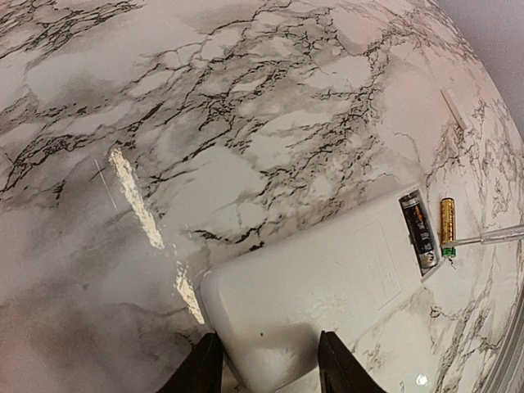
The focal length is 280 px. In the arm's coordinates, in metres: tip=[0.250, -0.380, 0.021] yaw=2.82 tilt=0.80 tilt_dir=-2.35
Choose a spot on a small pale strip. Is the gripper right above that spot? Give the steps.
Small pale strip: pixel (453, 108)
Spot straight below the gripper: (269, 345)
Error right in the picture ≈ 0.213 m
Error up in the picture ≈ 0.179 m
Picture right, in the arm's axes = (cos(yaw), sin(yaw)) = (cos(2.82), sin(2.82)) = (-0.949, 0.316)
Picture up, in the arm's axes = (-sin(yaw), cos(yaw)) = (-0.316, -0.949)
Move = error right * picture right + error up * picture up = 0.213 * (-0.949, 0.316) + 0.179 * (-0.316, -0.949) = (-0.259, -0.103) m
Target = tip + move = (0.250, -0.380) + (-0.259, -0.103) = (-0.009, -0.483) m
Distance to move = sqrt((-0.259)^2 + (-0.103)^2) = 0.279 m
Lined up (within 0.02 m)? 0.279 >= 0.02, so no
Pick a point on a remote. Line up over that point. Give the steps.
Remote: pixel (327, 274)
Spot straight below the gripper: (269, 345)
Error right in the picture ≈ 0.022 m
Error up in the picture ≈ 0.026 m
Picture right, in the arm's axes = (cos(yaw), sin(yaw)) = (cos(2.82), sin(2.82)) = (-0.949, 0.316)
Picture up, in the arm's axes = (-sin(yaw), cos(yaw)) = (-0.316, -0.949)
Move = error right * picture right + error up * picture up = 0.022 * (-0.949, 0.316) + 0.026 * (-0.316, -0.949) = (-0.029, -0.018) m
Target = tip + move = (0.250, -0.380) + (-0.029, -0.018) = (0.221, -0.398) m
Distance to move = sqrt((-0.029)^2 + (-0.018)^2) = 0.034 m
Lined up before the move (within 0.02 m)? 0.034 >= 0.02, so no
